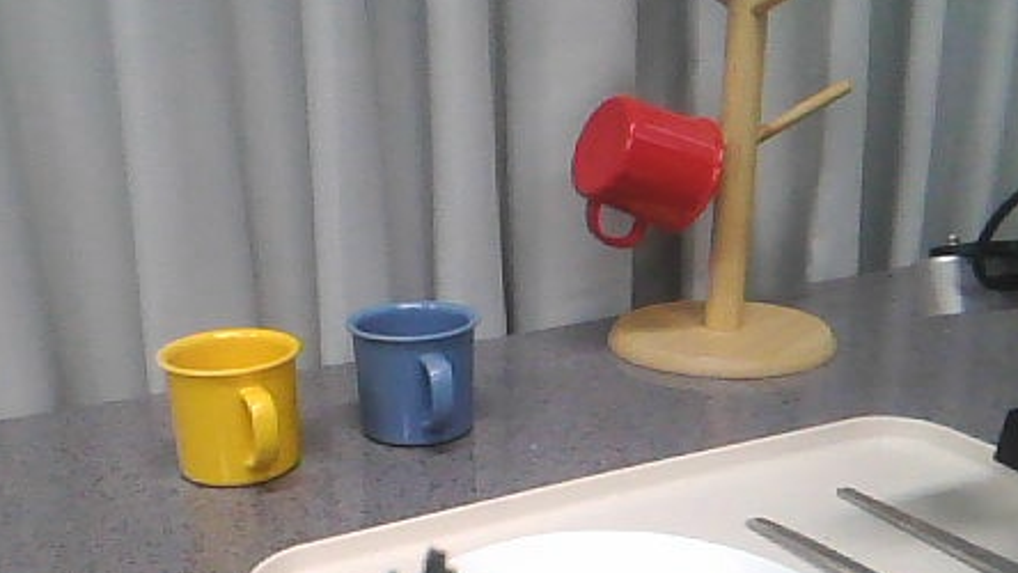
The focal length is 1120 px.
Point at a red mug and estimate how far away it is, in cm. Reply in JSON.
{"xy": [645, 166], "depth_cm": 69.0}
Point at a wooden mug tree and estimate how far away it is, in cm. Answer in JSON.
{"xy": [741, 140], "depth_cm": 73.5}
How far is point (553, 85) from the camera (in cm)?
80.4
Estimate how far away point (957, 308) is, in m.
0.436
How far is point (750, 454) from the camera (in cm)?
59.1
